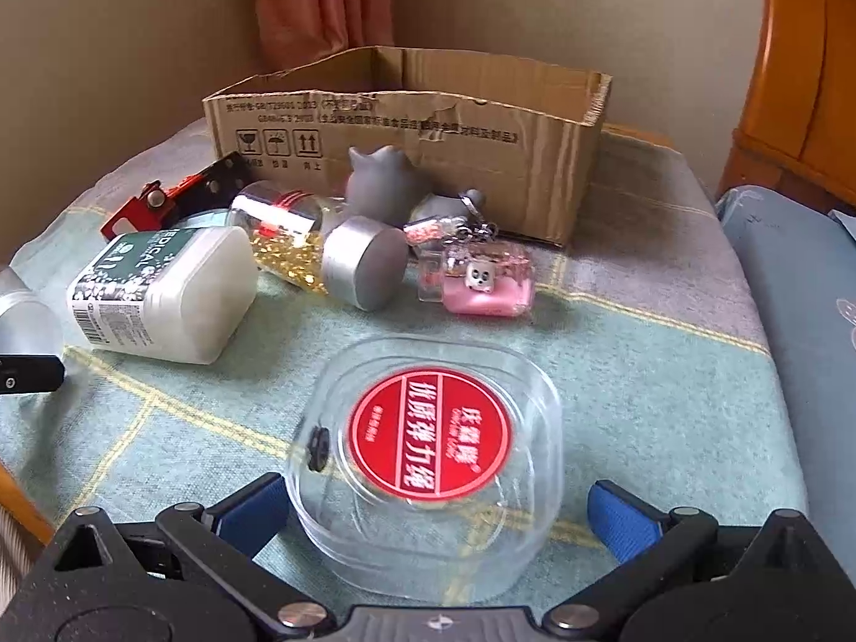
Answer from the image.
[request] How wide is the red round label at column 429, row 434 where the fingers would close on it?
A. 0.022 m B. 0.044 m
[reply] B
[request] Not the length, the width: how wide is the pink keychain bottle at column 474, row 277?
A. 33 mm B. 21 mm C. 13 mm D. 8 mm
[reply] A
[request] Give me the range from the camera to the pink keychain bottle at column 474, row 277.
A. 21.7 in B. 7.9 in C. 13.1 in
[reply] B
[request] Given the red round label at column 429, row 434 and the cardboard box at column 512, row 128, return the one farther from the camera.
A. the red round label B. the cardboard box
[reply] B
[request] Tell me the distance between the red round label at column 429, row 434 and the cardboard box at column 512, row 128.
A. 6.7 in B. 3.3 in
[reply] A
